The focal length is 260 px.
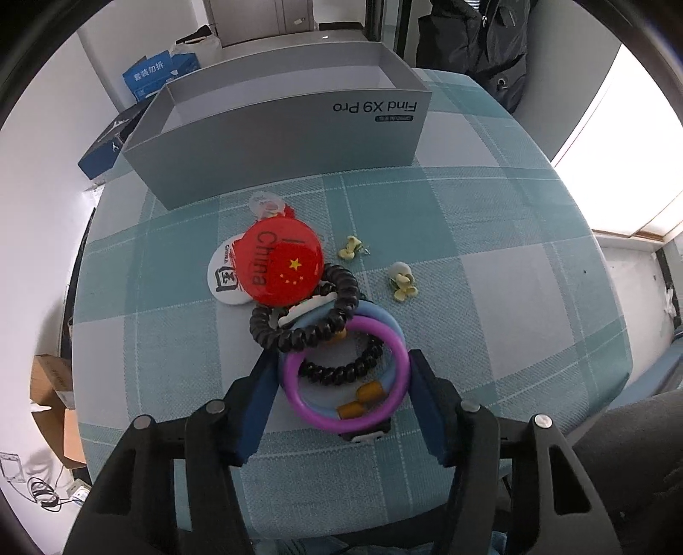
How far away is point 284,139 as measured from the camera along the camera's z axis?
0.420ft

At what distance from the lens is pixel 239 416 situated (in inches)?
2.71

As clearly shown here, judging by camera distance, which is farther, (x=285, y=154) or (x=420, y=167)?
(x=420, y=167)

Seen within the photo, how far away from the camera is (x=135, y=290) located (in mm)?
135

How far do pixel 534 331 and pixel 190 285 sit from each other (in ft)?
0.681

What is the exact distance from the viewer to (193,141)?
0.363ft

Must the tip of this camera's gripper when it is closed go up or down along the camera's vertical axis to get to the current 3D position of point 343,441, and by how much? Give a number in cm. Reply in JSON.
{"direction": "down", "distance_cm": 3.7}

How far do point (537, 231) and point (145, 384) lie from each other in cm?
27.8

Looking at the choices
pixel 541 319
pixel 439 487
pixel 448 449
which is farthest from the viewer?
pixel 541 319

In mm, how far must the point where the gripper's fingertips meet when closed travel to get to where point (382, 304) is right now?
36

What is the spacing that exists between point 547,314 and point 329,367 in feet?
0.455

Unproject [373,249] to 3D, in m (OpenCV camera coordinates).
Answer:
(0.018, -0.023, 0.144)

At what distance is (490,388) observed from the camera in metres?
0.118

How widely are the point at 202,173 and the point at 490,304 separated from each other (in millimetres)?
189

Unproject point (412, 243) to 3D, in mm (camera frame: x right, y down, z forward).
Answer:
(41, -28, 146)

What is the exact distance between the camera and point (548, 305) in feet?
0.431

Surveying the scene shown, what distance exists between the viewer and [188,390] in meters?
0.117

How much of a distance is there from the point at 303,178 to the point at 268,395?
134 mm

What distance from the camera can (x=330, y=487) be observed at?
0.335ft

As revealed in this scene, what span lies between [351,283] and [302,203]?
0.074m

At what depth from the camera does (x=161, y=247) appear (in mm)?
145

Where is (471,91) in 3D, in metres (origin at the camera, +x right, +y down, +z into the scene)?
(0.153, -0.234, 0.212)

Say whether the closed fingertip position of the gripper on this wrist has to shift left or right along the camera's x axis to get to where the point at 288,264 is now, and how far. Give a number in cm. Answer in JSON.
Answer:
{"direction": "left", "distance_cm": 2.1}

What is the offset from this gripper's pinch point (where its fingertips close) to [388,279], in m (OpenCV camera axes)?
(0.025, -0.041, 0.008)

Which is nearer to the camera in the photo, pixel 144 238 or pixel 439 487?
pixel 439 487

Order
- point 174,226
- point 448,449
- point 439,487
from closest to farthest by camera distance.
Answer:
1. point 448,449
2. point 439,487
3. point 174,226

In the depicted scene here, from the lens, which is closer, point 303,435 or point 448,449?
point 448,449
